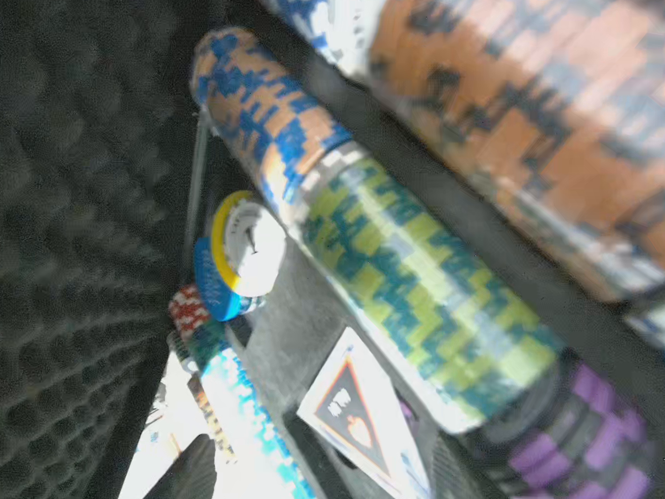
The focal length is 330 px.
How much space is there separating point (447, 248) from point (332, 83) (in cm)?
5.7

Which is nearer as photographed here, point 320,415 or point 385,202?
point 385,202

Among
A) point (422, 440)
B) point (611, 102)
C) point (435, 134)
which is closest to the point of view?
point (611, 102)

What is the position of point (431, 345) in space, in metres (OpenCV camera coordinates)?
(0.023, 0.020, 0.077)

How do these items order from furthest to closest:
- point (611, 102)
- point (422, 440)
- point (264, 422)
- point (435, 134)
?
point (264, 422) > point (422, 440) > point (435, 134) > point (611, 102)

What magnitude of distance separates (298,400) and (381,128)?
0.129 m

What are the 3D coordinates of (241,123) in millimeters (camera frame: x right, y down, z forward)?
(-29, -37, 102)

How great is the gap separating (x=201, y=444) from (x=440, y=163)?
9.1cm

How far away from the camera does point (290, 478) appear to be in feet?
0.576

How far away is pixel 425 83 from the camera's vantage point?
0.069 metres

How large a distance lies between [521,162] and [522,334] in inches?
1.36

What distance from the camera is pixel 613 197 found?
51 millimetres

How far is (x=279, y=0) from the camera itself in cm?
8.4

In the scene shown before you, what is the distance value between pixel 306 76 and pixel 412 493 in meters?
0.145

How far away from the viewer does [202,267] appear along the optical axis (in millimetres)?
193

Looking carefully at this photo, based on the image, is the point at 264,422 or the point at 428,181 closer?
the point at 428,181

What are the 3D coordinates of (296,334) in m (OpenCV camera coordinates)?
(-0.016, 0.036, 0.152)

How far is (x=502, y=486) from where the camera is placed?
7.5 centimetres

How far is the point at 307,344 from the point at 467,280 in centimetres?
8.9

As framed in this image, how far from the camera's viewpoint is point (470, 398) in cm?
7.4

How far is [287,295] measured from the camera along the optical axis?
14.9cm

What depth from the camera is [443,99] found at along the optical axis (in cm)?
6.7

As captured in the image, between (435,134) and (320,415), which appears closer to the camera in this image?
(435,134)
